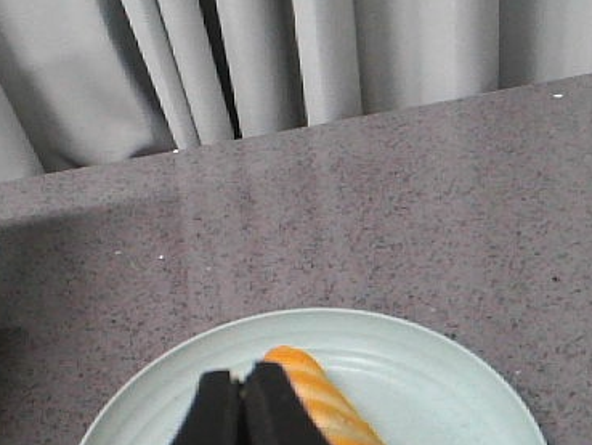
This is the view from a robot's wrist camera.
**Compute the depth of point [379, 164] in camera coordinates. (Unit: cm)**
58.4 cm

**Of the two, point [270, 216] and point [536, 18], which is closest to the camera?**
point [270, 216]

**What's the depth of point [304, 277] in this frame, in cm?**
48.2 cm

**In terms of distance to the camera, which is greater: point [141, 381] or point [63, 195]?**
point [63, 195]

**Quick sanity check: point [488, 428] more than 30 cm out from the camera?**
yep

